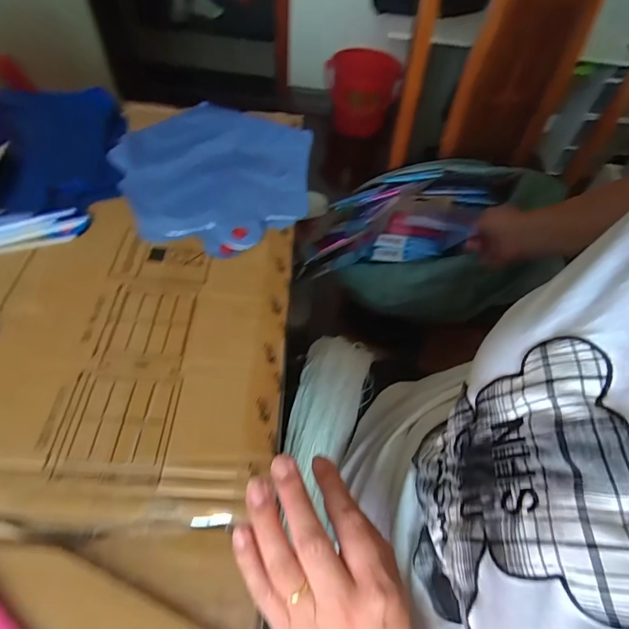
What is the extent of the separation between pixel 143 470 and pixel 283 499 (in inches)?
4.75

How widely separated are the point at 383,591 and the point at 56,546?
0.206 meters

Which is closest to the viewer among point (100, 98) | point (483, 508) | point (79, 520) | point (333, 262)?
point (483, 508)

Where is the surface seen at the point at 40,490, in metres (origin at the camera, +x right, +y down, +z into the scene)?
(-0.187, 0.120, 0.270)

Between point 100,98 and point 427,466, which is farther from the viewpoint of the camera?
point 100,98

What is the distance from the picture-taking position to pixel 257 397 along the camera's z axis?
1.056ft

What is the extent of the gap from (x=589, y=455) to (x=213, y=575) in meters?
0.227

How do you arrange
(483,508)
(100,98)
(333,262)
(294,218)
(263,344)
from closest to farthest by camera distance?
1. (483,508)
2. (263,344)
3. (294,218)
4. (100,98)
5. (333,262)

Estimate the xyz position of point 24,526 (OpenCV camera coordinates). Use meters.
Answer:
(-0.189, 0.138, 0.258)

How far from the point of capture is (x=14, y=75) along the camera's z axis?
72.6 centimetres

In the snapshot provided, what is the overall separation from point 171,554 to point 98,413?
0.385ft

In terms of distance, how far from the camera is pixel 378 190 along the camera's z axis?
2.655 feet

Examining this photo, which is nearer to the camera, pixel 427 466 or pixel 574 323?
pixel 574 323

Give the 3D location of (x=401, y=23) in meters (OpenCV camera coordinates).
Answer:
(0.344, -1.154, 1.573)

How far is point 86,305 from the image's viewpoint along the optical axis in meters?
0.358

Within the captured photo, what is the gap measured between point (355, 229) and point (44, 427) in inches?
23.87

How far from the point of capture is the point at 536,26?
2.453 feet

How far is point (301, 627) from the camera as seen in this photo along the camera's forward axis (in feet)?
0.706

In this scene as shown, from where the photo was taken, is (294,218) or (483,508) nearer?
(483,508)

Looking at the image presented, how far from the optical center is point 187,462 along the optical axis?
0.953 ft

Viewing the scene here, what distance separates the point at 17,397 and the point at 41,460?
57 millimetres

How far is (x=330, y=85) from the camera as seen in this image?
2.193 metres

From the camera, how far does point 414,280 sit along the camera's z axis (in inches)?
26.89
